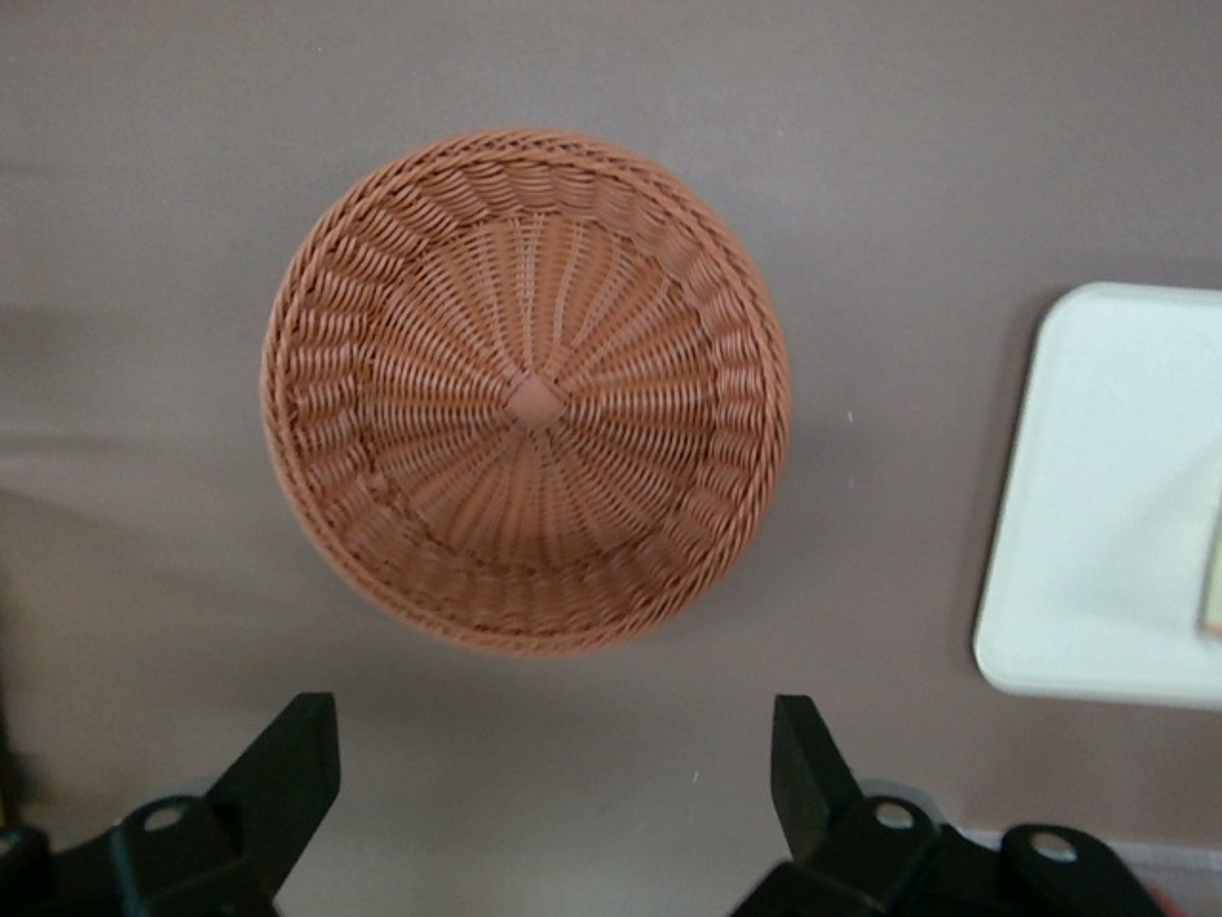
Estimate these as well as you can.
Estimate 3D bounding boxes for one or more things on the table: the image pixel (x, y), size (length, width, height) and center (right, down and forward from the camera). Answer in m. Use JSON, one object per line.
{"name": "brown wicker basket", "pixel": [524, 390], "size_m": [0.282, 0.281, 0.059], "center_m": [-0.048, -0.032, 0.436]}

